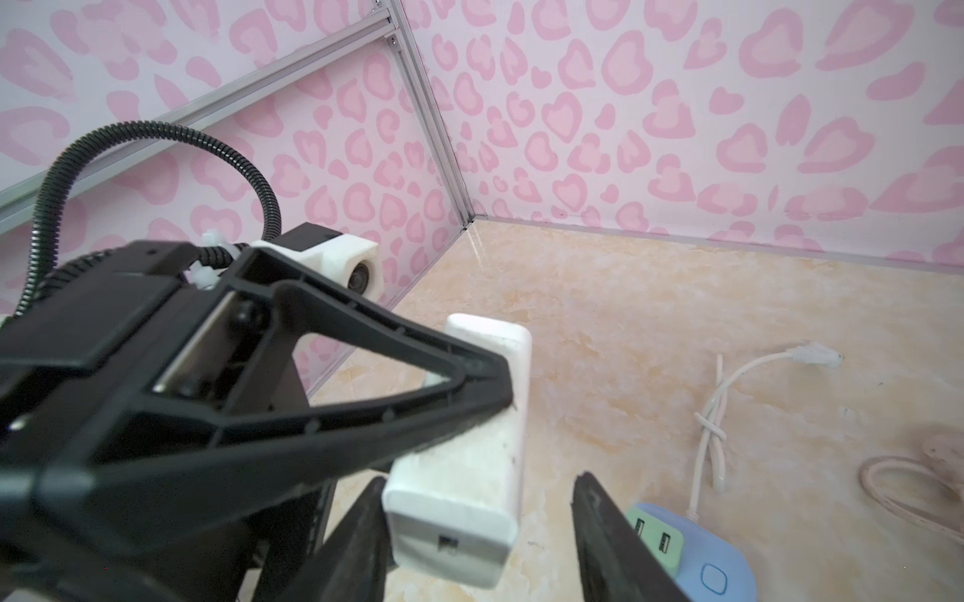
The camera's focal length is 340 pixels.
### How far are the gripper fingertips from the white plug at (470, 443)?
0.022 meters in a straight line.

